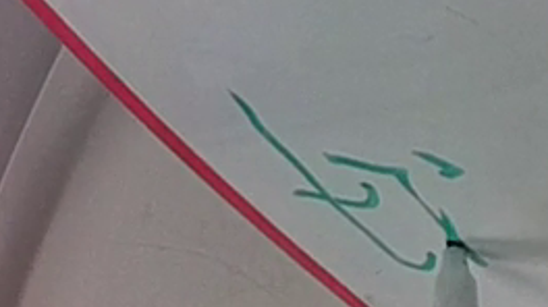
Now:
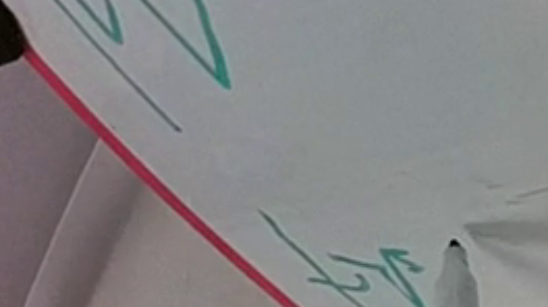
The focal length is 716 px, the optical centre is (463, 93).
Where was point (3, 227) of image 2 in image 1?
out of view
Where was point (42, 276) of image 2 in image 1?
out of view
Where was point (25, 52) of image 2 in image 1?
out of view
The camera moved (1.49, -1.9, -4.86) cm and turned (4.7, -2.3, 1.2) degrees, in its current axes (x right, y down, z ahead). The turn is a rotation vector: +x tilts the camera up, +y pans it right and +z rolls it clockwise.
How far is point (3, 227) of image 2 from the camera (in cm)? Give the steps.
In image 1: out of view, so can't triangulate
Estimated depth ≈ 58.3 cm
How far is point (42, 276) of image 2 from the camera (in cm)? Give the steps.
In image 1: out of view, so can't triangulate
Estimated depth ≈ 58.3 cm
